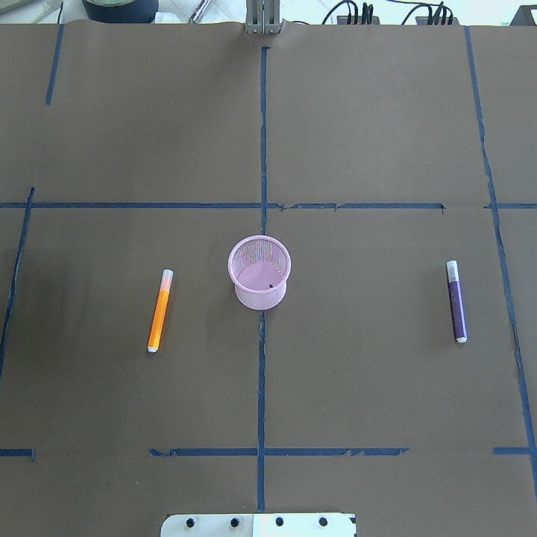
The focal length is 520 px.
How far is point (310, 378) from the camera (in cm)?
79.6
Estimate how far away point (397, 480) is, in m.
0.743
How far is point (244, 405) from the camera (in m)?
0.783
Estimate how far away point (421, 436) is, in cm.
76.5
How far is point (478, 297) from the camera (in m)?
0.844
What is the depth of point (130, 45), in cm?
102.4
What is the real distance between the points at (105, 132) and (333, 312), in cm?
52.3
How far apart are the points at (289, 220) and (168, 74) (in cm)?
37.6
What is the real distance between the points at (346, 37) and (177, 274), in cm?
58.0
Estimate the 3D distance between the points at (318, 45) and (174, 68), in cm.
28.3
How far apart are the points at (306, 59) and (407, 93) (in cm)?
20.8
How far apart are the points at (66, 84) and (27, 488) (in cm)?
70.0
